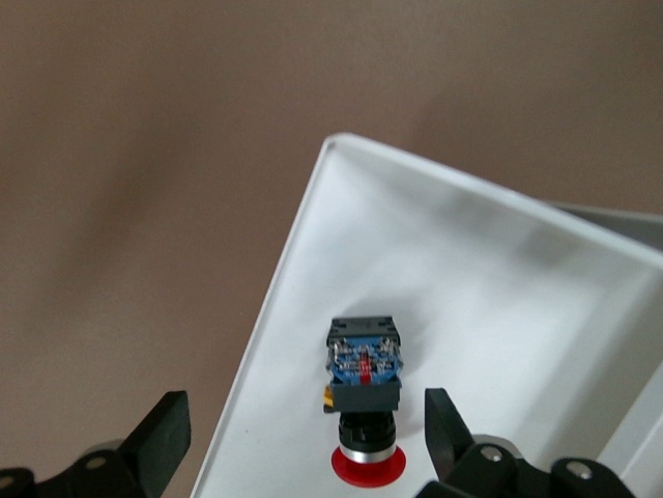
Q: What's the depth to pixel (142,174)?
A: 35.9 cm.
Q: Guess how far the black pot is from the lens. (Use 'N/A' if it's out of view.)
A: N/A
